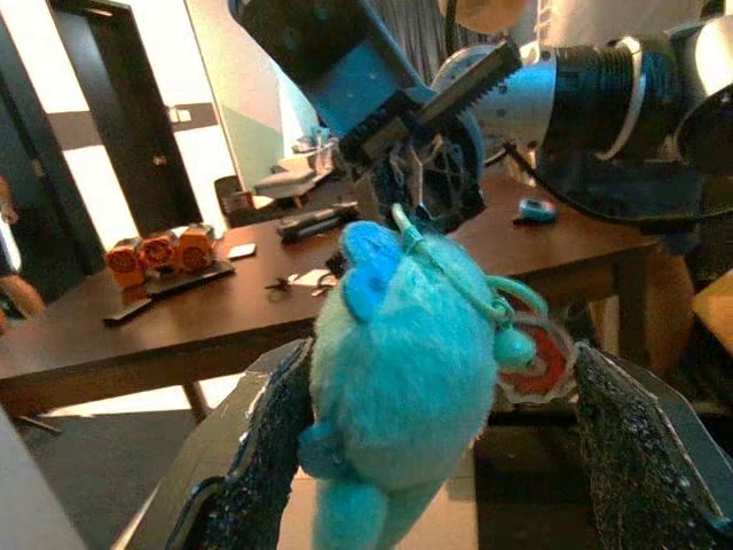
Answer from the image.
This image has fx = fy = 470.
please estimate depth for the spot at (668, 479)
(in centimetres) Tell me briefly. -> About 7.0 cm from the camera.
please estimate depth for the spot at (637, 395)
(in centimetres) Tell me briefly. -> About 8.4 cm from the camera.
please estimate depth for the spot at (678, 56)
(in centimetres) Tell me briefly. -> About 24.2 cm from the camera.
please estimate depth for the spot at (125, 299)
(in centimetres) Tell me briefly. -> About 86.3 cm from the camera.
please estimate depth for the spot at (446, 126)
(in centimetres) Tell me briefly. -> About 17.3 cm from the camera.
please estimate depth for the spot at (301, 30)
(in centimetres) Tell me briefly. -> About 18.1 cm from the camera.
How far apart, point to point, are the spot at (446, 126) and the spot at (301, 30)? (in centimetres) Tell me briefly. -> About 6.9 cm.
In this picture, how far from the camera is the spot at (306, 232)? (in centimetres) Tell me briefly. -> 95.6 cm.
